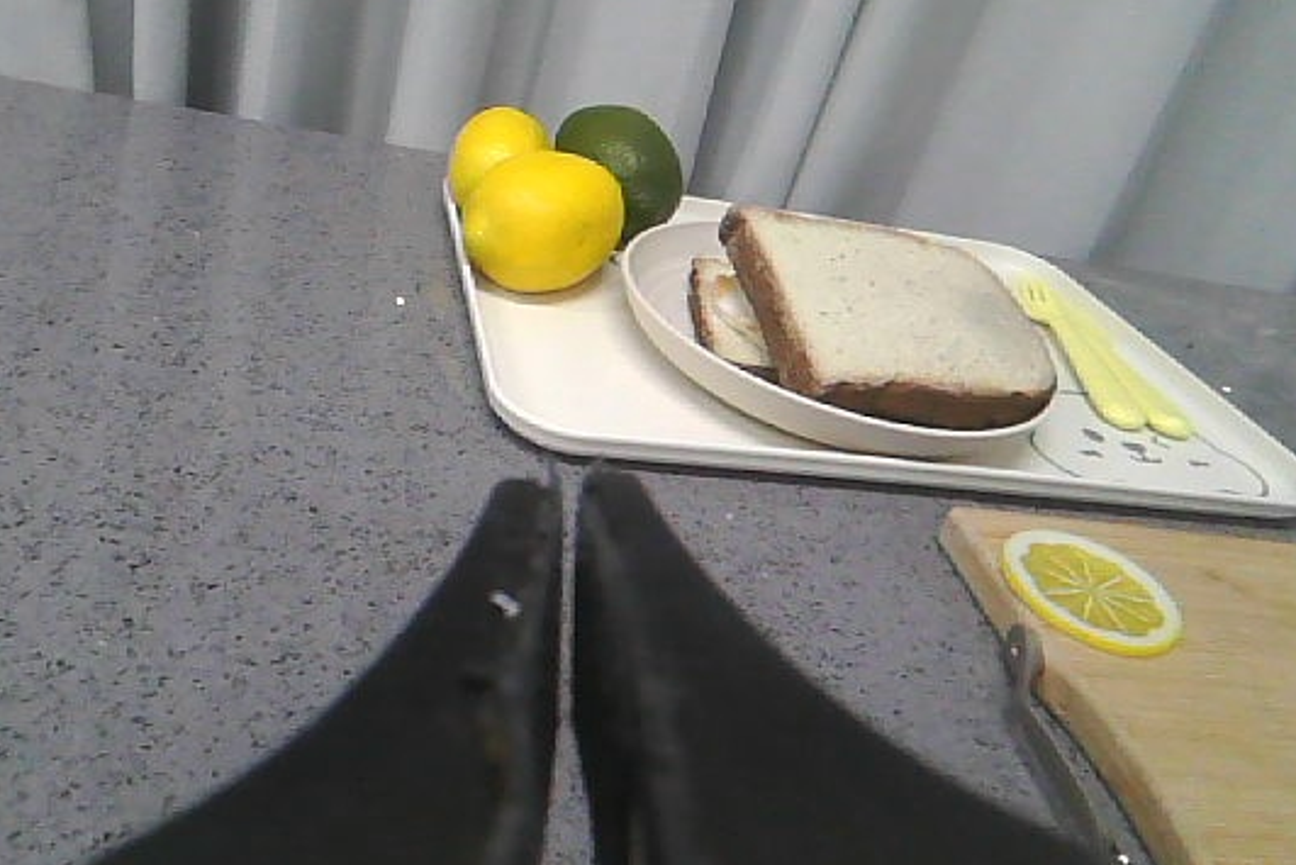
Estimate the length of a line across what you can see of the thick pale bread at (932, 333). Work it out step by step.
Actual span ≈ 13.7 cm
Opposite edges: (744, 291), (1048, 359)
Span in pixels = √((1048 − 744)² + (359 − 291)²) = 312 px
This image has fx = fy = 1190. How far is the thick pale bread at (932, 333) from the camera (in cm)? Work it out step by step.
Distance from the camera = focal length × actual span / span in pixels = 1190 × 13.7 / 312 = 52.3 cm
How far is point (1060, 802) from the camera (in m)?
0.33
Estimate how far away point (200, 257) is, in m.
0.51
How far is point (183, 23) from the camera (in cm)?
65.6
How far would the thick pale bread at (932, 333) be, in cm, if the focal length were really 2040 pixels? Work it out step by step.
Distance from the camera = focal length × actual span / span in pixels = 2040 × 13.7 / 312 = 89.6 cm
